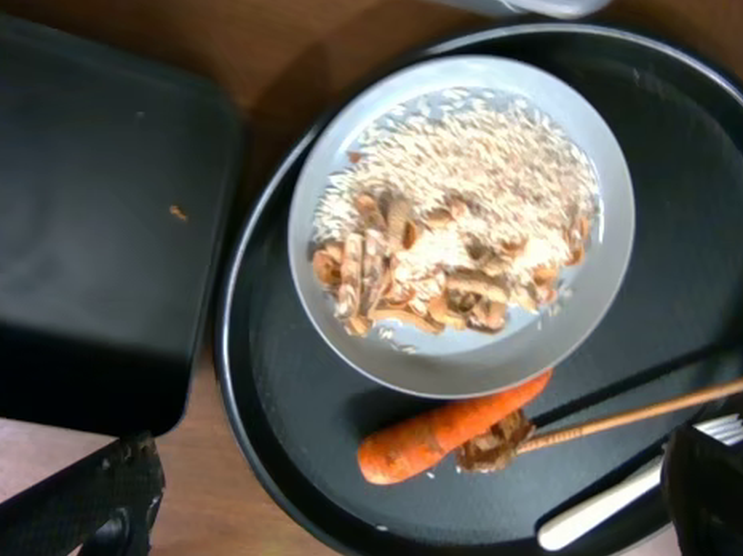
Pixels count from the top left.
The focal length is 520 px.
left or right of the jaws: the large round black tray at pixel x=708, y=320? In this image, the large round black tray sits on the gripper's right.
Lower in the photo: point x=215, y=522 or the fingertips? Point x=215, y=522 is lower in the photo.
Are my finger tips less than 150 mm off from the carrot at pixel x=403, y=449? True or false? false
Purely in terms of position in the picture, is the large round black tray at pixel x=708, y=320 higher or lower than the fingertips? The large round black tray at pixel x=708, y=320 is higher in the picture.
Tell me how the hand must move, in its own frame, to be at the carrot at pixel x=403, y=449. The fingertips will meet the carrot at pixel x=403, y=449 after a gripper-frame move of 7 mm left, 157 mm down and 158 mm forward.
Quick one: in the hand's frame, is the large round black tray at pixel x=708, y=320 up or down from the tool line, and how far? The up/down offset of the large round black tray at pixel x=708, y=320 from the tool axis, in the gripper's own frame, is 104 mm down.
